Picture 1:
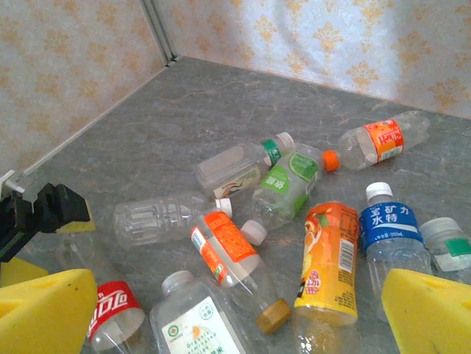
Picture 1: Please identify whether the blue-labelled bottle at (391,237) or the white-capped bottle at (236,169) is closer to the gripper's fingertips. The blue-labelled bottle.
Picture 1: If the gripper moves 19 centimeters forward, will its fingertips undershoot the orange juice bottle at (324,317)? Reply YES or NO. NO.
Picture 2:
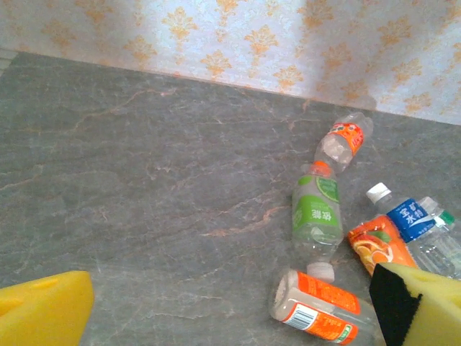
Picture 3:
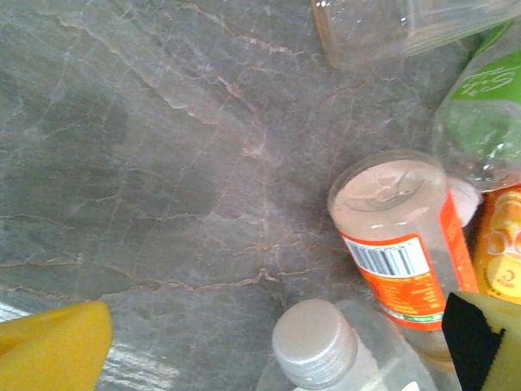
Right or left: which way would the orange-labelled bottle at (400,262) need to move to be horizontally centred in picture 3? Left.
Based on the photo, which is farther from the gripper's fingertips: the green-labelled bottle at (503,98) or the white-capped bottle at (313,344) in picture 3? The green-labelled bottle.
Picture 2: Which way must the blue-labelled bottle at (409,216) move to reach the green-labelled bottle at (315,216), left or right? Left.
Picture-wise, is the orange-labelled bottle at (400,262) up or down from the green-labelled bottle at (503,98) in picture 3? Down.
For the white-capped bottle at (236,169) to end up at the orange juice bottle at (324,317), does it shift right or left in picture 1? Right.
